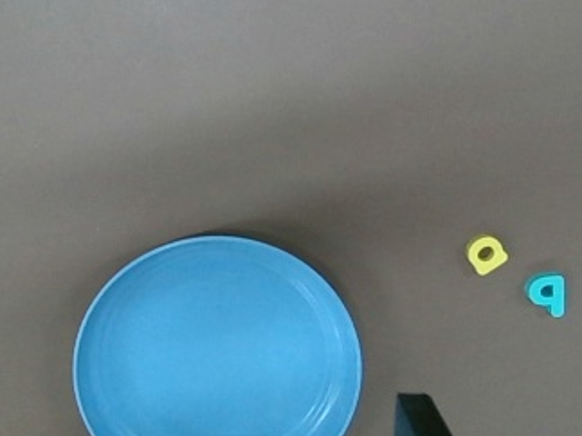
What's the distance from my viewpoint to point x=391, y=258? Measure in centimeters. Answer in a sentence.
From the viewpoint of this photo, point x=391, y=258 is 50 centimeters away.
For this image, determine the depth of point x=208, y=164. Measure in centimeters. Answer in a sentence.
The camera is separated from point x=208, y=164 by 47 centimeters.
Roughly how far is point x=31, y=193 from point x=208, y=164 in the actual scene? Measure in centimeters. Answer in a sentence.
The 3D distance between point x=31, y=193 and point x=208, y=164 comes to 12 centimeters.
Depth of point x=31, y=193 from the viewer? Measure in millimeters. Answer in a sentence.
Point x=31, y=193 lies at roughly 468 millimeters from the camera.
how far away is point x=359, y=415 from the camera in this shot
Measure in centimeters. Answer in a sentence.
Point x=359, y=415 sits 53 centimeters from the camera.
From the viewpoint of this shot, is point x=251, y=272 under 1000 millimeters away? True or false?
True
